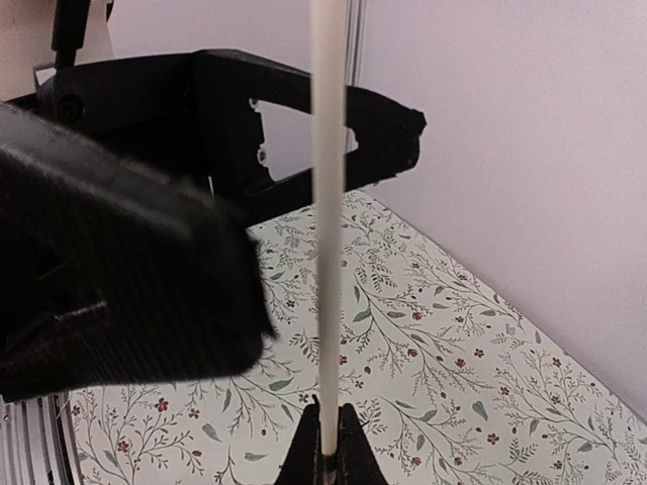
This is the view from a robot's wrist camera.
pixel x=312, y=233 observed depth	0.693m
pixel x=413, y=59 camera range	0.593m
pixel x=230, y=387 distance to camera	0.408m
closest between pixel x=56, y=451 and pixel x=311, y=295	pixel x=56, y=451
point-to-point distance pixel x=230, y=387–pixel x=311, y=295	0.203m
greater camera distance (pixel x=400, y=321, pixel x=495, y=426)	pixel x=400, y=321
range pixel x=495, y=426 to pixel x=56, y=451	0.570m
